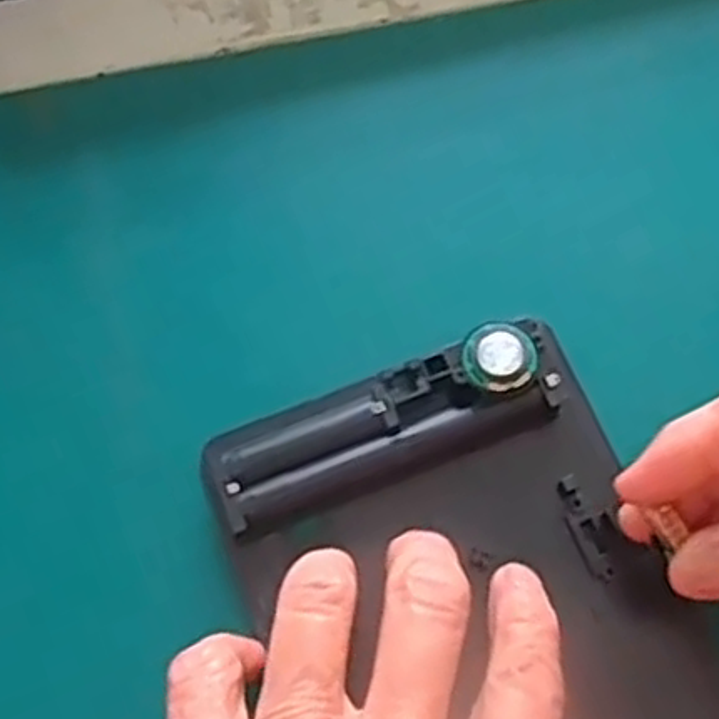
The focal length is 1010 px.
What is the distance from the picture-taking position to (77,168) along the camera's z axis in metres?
0.324

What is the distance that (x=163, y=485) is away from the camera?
0.291m

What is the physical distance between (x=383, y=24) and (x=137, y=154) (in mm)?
98

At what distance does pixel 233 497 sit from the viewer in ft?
0.901

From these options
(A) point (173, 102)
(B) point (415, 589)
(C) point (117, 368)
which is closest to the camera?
(B) point (415, 589)

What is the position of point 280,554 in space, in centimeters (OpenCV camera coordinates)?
(-2.2, 5.3, 28.3)

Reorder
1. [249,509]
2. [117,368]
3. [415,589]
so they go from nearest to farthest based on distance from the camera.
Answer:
[415,589] → [249,509] → [117,368]

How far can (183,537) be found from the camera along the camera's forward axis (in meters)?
0.284

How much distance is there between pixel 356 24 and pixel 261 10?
3.4 cm

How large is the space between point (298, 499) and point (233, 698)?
0.195 ft

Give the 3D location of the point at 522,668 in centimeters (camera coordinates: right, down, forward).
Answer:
(3.8, 7.2, 24.0)

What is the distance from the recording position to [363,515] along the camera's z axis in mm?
284

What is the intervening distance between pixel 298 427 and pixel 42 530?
7.7cm

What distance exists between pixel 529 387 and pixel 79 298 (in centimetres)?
13.8

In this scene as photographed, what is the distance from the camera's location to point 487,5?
0.352 meters

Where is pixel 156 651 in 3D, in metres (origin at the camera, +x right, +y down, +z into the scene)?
(-0.053, 0.076, 0.272)

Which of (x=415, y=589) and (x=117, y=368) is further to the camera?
(x=117, y=368)

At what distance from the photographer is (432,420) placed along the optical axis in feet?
0.930

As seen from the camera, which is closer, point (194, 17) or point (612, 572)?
point (612, 572)

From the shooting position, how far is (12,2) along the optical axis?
348 millimetres

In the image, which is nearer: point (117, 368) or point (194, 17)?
point (117, 368)

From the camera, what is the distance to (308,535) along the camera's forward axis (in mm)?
284

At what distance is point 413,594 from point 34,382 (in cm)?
14.0
